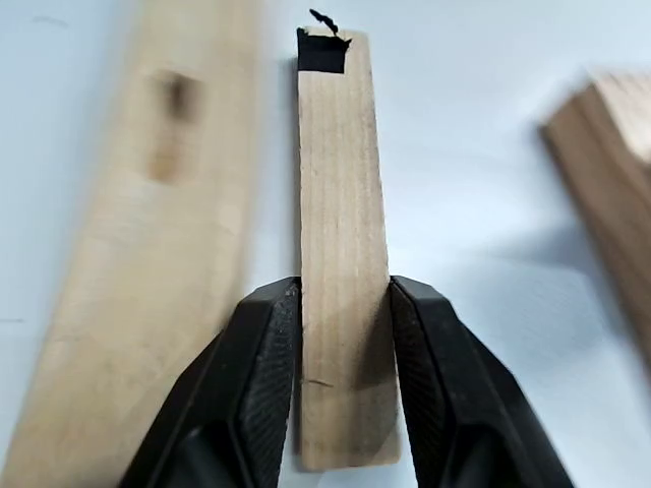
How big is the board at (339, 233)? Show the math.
True size ≈ 13.0 cm
Opposite edges: (333, 74), (350, 466)
Size in pixels = √((350 - 333)² + (466 - 74)²) = 392 px
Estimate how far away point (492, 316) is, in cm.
11.2
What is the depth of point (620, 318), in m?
0.120
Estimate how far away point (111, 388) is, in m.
0.074
